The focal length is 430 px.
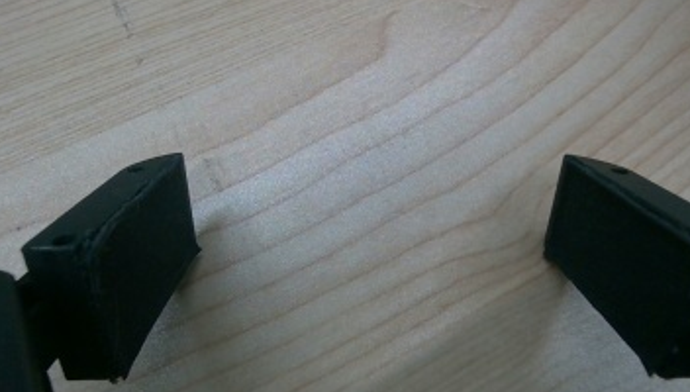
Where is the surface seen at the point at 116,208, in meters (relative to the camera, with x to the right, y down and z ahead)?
(-0.037, 0.002, 0.068)

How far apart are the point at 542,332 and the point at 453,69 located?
2.95 inches

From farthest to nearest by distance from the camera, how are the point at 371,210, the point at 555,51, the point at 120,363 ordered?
the point at 555,51
the point at 371,210
the point at 120,363

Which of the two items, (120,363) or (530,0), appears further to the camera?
(530,0)

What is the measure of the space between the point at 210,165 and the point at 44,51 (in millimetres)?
63

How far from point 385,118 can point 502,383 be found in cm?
7.1

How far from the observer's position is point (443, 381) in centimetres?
9.4

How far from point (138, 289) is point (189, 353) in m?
0.03

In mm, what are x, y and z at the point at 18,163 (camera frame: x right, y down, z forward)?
(-85, -8, 110)

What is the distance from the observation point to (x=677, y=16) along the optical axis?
0.441 ft

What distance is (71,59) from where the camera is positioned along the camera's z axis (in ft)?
0.40

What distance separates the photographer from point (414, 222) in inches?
4.22

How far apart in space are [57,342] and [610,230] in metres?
0.09

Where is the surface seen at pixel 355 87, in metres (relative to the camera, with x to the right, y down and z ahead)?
(0.003, -0.031, 0.122)

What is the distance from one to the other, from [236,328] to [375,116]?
0.07m

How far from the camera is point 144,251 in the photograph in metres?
0.07

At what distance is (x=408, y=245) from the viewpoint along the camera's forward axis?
105mm

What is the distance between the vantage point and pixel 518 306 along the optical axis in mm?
100

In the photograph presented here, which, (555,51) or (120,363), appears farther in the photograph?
(555,51)

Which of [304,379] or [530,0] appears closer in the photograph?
[304,379]

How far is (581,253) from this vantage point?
0.09m

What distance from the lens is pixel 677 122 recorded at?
120 mm

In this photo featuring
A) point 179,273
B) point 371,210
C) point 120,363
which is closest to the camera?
point 120,363
